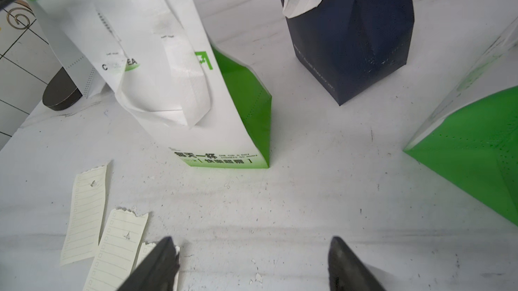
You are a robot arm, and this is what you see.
Say whether the lined receipt seen at (x=89, y=191) is left of the gripper.
Answer:
Yes
In the direction the gripper is pointing, how far off is the lined receipt seen at (x=89, y=191) in cm?
Answer:
Looks like 22.6 centimetres.
